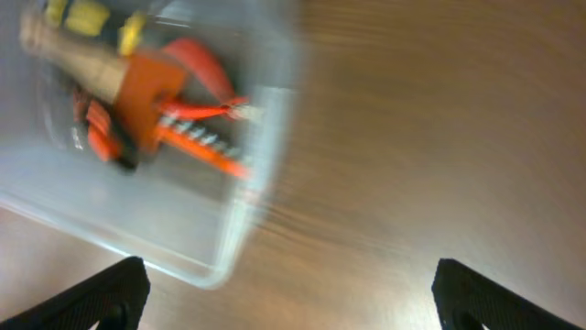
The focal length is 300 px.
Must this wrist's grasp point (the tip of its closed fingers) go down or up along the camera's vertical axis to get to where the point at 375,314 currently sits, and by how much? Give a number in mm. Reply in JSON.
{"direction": "down", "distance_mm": 100}

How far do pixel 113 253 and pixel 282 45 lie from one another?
29.7 cm

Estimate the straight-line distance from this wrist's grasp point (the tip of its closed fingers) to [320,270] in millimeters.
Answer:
190

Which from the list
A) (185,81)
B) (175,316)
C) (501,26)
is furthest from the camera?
(175,316)

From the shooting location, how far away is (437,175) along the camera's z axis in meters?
0.230

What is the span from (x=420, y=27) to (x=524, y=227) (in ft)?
0.548

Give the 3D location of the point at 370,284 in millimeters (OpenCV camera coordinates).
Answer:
(70, 106, 261)

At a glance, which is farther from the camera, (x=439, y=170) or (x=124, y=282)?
(x=439, y=170)

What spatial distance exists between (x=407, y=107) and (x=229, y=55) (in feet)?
0.510

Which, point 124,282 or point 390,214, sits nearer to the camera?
point 124,282

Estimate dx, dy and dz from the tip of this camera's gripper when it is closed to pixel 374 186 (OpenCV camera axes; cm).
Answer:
(7.0, -1.6, 15.0)

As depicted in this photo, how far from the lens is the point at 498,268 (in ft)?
0.753

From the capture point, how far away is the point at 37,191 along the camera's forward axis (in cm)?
35.6

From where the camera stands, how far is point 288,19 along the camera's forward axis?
0.240 metres

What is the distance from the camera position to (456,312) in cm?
8.3

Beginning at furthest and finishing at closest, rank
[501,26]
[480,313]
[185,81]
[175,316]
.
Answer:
[175,316] > [185,81] > [501,26] > [480,313]

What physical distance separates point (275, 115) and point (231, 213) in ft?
0.339

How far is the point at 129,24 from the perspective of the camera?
26.2 cm

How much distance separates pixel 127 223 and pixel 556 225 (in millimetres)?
390

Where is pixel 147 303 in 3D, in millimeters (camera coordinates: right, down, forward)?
(-164, 161, 339)

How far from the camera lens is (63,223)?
35.4 centimetres

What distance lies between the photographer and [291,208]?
0.881 feet

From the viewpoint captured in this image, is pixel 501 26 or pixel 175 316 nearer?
pixel 501 26

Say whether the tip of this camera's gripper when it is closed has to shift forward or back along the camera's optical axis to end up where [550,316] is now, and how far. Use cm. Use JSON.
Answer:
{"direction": "back", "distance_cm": 3.4}

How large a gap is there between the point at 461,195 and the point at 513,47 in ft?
0.361

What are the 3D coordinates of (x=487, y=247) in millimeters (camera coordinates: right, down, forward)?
(153, 65, 229)

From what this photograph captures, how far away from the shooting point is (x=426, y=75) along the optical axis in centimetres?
22.0
